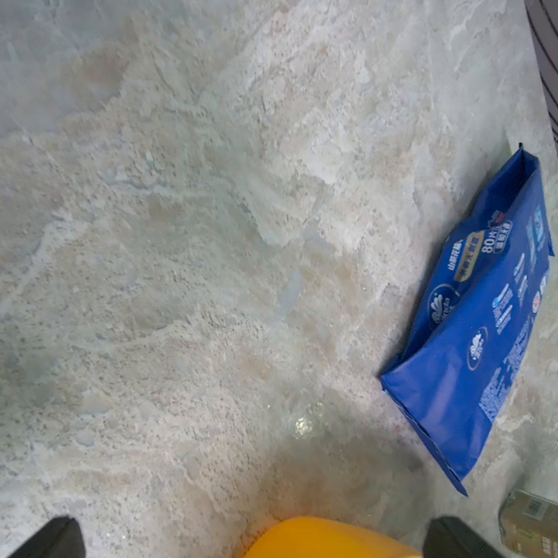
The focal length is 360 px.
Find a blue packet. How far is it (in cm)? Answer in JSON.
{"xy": [449, 379], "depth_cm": 22.9}
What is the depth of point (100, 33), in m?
0.129
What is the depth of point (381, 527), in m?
0.239
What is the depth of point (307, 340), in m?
0.192
